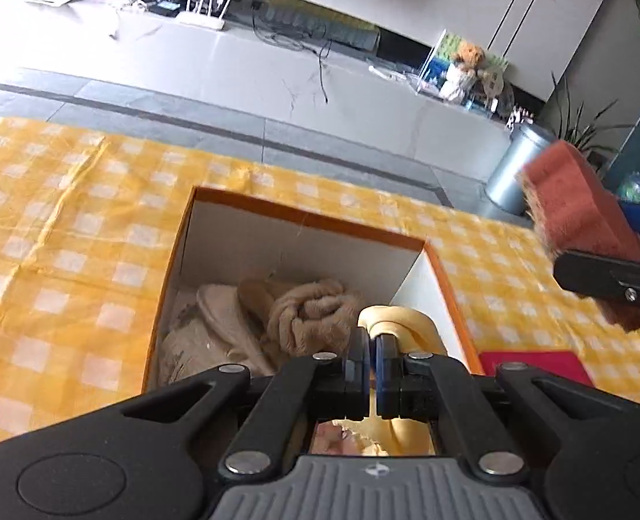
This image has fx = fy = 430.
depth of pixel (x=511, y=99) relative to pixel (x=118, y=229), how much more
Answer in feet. 4.9 ft
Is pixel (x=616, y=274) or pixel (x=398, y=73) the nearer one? pixel (x=616, y=274)
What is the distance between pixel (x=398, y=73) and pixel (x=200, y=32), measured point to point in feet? 2.9 ft
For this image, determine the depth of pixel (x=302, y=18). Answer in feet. 5.5 ft
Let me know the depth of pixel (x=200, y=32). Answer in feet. 4.7 ft
